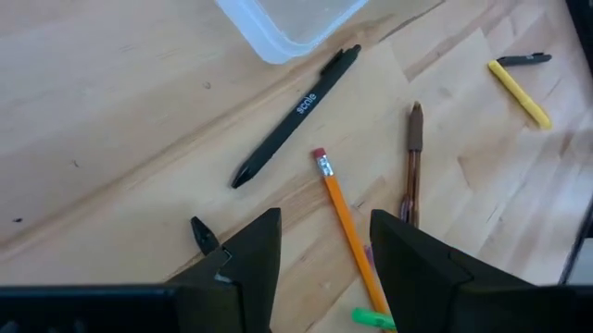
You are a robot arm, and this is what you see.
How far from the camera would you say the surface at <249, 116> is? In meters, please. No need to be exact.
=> The depth is 0.19 m.
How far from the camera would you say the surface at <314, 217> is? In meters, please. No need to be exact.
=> The depth is 0.21 m.
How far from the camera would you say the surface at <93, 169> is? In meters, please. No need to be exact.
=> The depth is 0.14 m.
